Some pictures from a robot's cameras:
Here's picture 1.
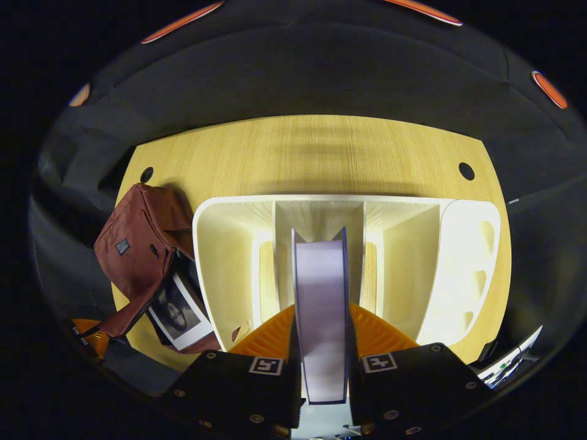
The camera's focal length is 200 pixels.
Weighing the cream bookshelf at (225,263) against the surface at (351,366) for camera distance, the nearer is the surface at (351,366).
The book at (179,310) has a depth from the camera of 0.271 m.
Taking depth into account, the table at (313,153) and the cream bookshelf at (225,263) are 0.290 m apart.
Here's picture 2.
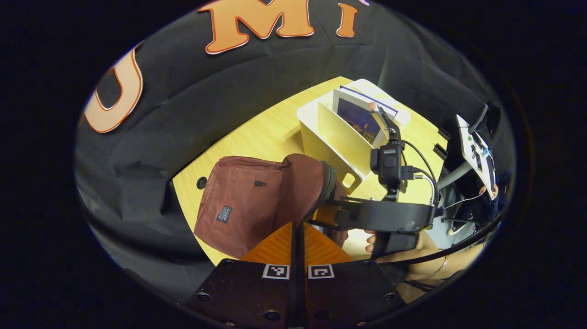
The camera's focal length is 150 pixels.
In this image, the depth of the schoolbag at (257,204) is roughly 0.342 m.
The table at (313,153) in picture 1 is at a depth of 0.380 m.
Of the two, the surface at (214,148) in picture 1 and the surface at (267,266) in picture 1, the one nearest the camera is the surface at (267,266) in picture 1.
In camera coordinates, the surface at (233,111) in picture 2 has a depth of 0.455 m.
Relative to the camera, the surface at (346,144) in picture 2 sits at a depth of 0.396 m.
